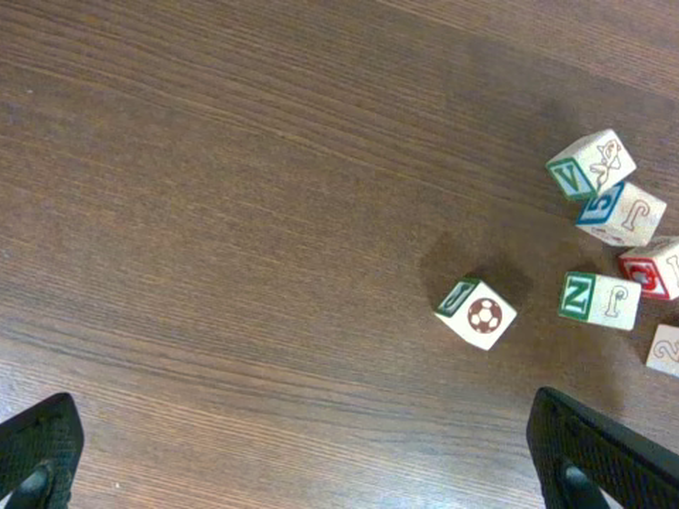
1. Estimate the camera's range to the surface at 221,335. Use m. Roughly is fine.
0.28
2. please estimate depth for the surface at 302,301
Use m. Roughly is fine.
0.29
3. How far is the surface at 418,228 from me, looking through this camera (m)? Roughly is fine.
0.30
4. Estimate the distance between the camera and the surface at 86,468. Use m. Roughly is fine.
0.27
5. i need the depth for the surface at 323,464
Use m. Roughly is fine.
0.29
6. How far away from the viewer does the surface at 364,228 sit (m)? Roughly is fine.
0.30
